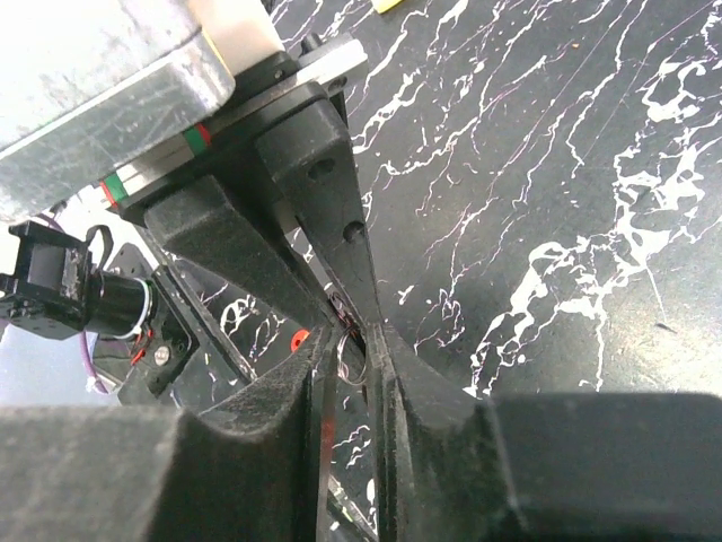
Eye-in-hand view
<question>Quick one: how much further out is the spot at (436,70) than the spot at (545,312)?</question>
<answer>95 millimeters.</answer>
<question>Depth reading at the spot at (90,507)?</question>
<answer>29 millimeters.</answer>
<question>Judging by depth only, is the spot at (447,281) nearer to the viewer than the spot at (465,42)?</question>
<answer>Yes.</answer>
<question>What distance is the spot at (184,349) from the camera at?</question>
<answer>417 millimeters.</answer>
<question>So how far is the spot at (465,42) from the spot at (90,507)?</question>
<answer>394 millimeters.</answer>
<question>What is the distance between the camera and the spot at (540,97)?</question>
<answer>305 millimeters.</answer>
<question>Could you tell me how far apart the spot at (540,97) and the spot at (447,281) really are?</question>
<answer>143 millimeters.</answer>
